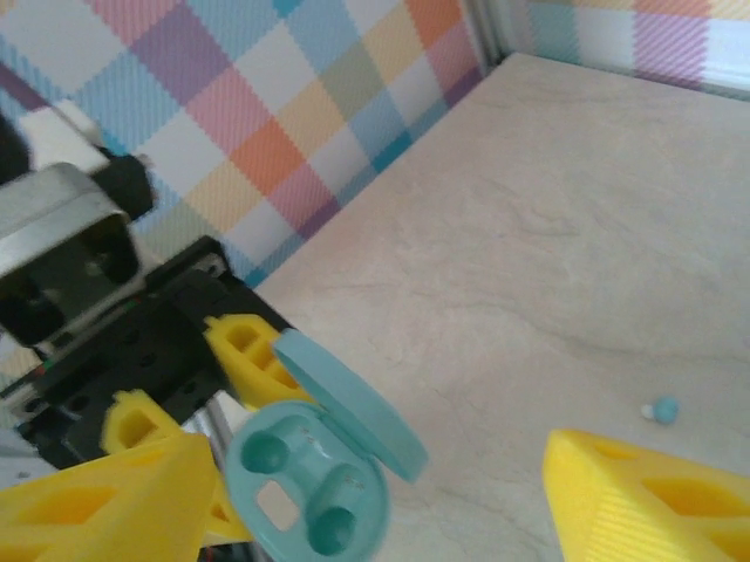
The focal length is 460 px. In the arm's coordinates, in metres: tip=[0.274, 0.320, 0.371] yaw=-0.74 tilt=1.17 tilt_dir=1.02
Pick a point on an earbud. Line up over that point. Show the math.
Earbud: at (662, 410)
Where the gripper would land: below the picture
Offset right in the picture ≈ 0.105 m
Offset up in the picture ≈ 0.119 m
Picture right, in the arm's axes = (cos(yaw), sin(yaw)) = (cos(-0.74), sin(-0.74)) = (0.738, -0.674)
Picture up, in the arm's axes = (-sin(yaw), cos(yaw)) = (0.674, 0.738)
Move = offset right · picture right + offset up · picture up = 0.105 · (0.738, -0.674) + 0.119 · (0.674, 0.738) = (0.158, 0.017) m
Target = tip + move = (0.274, 0.320) + (0.158, 0.017) = (0.432, 0.337) m
Length of the move = √(0.158² + 0.017²) = 0.159 m
Lined up already (within 0.02 m)? 0.159 ≥ 0.02, so no
